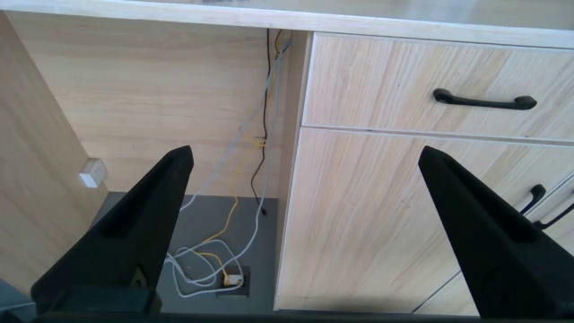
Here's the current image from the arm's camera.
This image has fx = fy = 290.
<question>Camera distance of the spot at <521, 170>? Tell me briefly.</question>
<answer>Close to 431 mm.</answer>
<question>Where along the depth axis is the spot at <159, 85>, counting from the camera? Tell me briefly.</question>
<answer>The depth is 903 mm.</answer>
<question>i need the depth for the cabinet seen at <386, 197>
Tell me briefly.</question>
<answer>Roughly 479 mm from the viewpoint.</answer>
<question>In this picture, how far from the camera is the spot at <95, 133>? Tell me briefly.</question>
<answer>The camera is 1047 mm from the spot at <95, 133>.</answer>
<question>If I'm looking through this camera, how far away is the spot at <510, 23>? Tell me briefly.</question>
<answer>It's 279 mm away.</answer>
